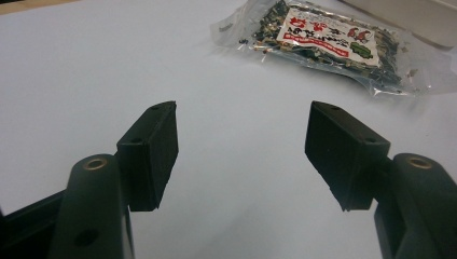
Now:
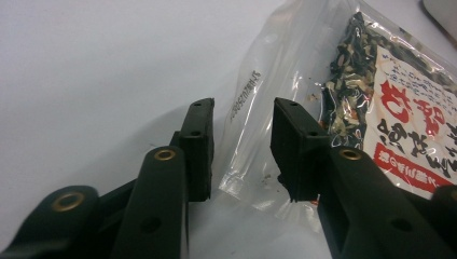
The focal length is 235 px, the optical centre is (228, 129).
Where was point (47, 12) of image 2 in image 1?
[152, 16]
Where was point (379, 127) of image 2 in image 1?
[288, 30]
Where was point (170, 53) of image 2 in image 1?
[196, 22]
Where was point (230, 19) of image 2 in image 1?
[219, 12]
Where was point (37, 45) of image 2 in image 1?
[151, 24]
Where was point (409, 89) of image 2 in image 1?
[307, 19]
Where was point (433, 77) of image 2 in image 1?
[326, 15]
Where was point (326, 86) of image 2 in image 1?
[260, 20]
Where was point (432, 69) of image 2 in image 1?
[326, 13]
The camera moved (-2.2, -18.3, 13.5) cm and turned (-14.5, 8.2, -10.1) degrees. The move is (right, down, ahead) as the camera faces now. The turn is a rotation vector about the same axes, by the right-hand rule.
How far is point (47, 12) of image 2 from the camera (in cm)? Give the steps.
Match in image 1: (152, 16)
Lens distortion: small
With the camera's turn undone = (152, 16) rotated by (14.5, -8.2, 10.1) degrees = (127, -99)
Disparity in y = -99 − 12 = -111 px
Pixels from centre = -99 − 129 = -228 px
Depth = (focal length × move down − pixels from centre × move ahead) ÷ disparity = (235 × (-18.3) − (-228) × 13.5) ÷ (-111) = (-4300.5 − (-3078)) ÷ (-111) = -1222.5 ÷ (-111) = 11.0 cm
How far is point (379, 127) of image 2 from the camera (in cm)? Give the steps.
Match in image 1: (288, 30)
Lens distortion: small
With the camera's turn undone = (288, 30) rotated by (14.5, -8.2, 10.1) degrees = (283, -34)
Disparity in y = -34 − 127 = -161 px
Pixels from centre = -34 − 129 = -163 px
Depth = (focal length × move down − pixels from centre × move ahead) ÷ disparity = (235 × (-18.3) − (-163) × 13.5) ÷ (-161) = (-4300.5 − (-2200.5)) ÷ (-161) = -2100 ÷ (-161) = 13.0 cm
